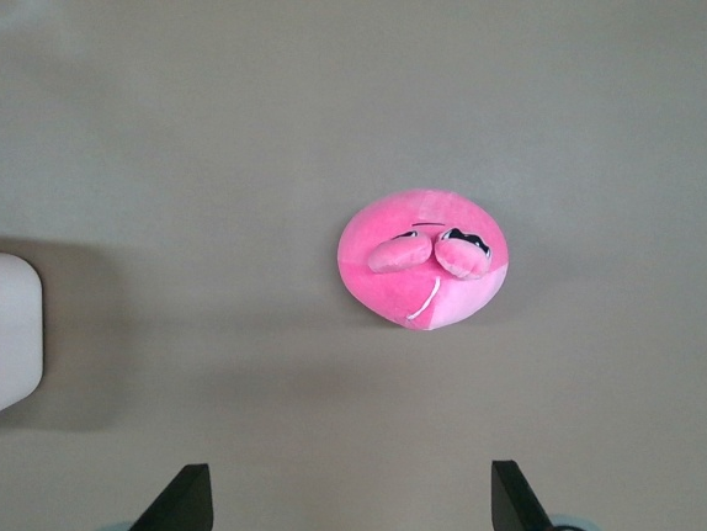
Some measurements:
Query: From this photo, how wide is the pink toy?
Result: roughly 16 centimetres
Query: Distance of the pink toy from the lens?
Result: It's 44 centimetres away.
